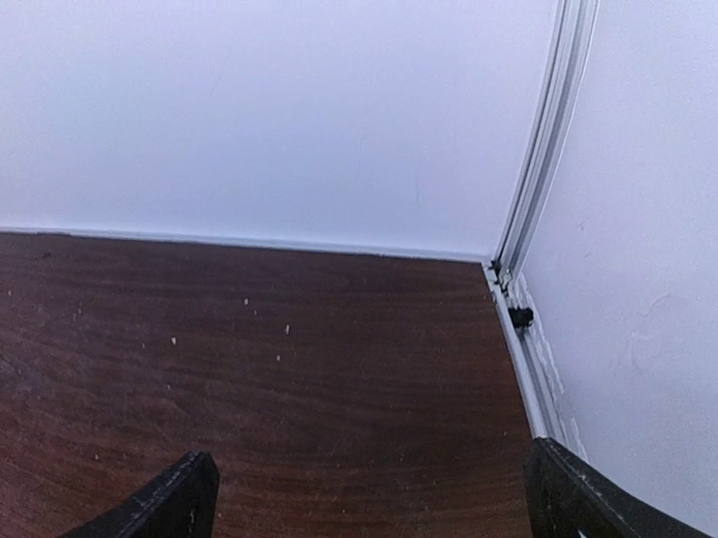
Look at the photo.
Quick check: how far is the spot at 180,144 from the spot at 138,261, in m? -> 0.155 metres
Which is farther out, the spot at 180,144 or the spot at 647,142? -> the spot at 180,144
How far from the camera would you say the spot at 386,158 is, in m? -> 0.424 metres
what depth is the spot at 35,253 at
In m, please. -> 0.412 metres
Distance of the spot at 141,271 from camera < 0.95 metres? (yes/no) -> yes
